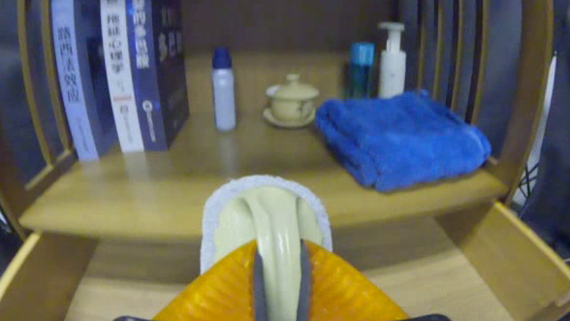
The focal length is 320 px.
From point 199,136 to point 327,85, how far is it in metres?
0.27

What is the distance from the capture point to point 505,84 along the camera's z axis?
706 millimetres

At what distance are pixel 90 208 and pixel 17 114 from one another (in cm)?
37.5

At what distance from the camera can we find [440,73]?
0.43 meters

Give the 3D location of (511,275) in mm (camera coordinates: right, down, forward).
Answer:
(253, 160, 269)

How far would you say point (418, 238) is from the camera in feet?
1.36

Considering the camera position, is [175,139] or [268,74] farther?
[268,74]

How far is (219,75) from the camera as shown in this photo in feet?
1.49

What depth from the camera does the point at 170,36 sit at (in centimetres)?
42.9

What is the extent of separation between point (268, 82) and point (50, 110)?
1.242 feet

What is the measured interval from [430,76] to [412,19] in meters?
0.14

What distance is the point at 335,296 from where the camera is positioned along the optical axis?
10.0 cm

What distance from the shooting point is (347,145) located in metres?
0.35

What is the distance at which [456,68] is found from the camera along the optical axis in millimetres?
386

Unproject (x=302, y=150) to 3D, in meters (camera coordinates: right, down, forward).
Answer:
(0.024, -0.014, 0.424)

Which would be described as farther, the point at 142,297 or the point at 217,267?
the point at 142,297

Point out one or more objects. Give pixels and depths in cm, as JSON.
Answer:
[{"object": "small white bottle", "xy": [224, 93], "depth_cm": 46.4}, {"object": "saucer", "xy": [291, 125], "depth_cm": 48.7}, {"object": "blue tube", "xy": [361, 69], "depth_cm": 49.2}, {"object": "folded blue towel", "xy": [400, 140], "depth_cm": 31.7}, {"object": "pulled-out wooden drawer", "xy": [470, 277], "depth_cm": 32.7}, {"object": "countertop", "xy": [141, 195], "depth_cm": 31.7}]

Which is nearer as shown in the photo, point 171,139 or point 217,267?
point 217,267
